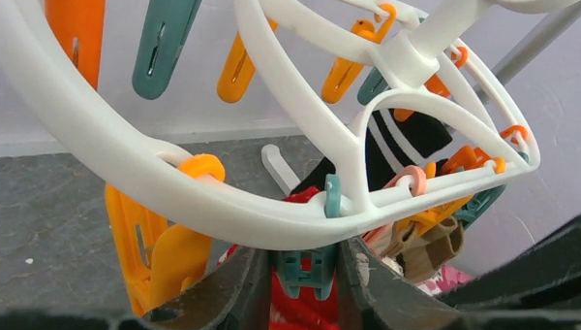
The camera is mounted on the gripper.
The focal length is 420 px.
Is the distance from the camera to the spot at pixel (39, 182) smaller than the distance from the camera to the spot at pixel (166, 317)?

no

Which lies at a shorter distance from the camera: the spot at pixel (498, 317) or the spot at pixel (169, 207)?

the spot at pixel (498, 317)

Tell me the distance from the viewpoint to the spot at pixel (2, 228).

~19.8 in

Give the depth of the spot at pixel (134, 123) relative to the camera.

~25.3 in

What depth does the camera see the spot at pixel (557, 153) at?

~25.0 in

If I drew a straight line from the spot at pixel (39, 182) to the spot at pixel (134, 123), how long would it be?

~6.0 in

